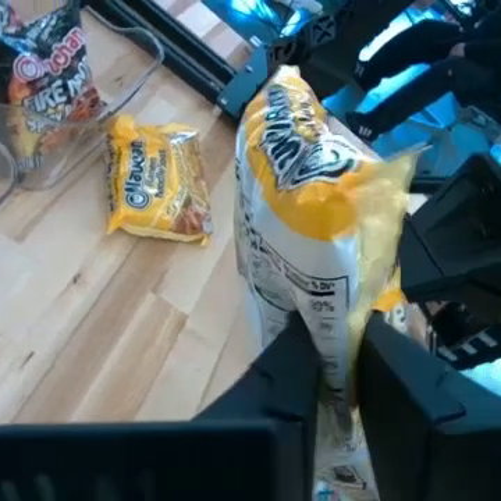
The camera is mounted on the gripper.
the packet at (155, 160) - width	9.4 centimetres.
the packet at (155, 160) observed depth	45.1 centimetres.
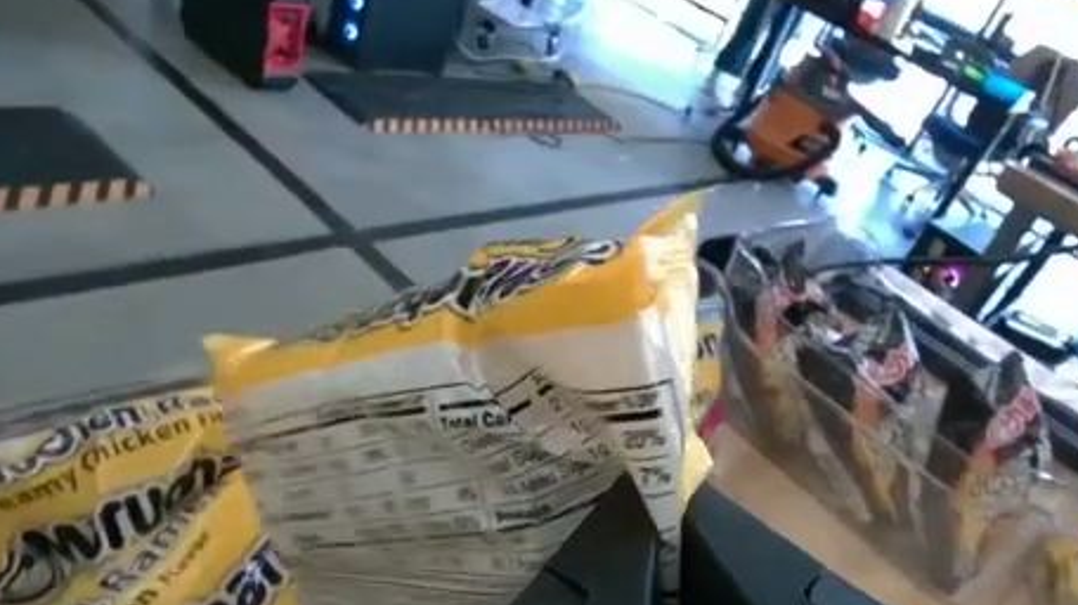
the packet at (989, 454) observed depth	43.4 centimetres.
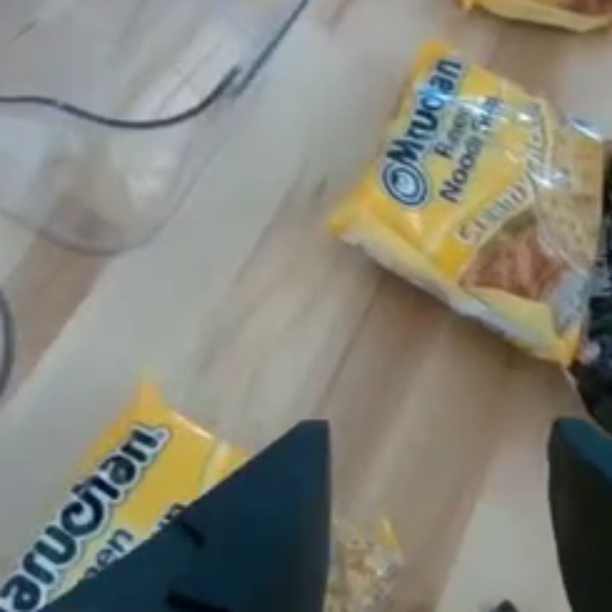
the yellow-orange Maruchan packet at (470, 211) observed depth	33.2 centimetres.
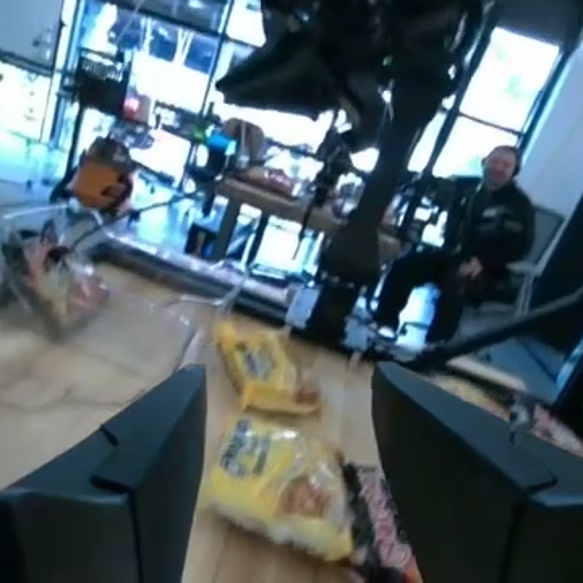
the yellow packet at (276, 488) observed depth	38.0 centimetres.
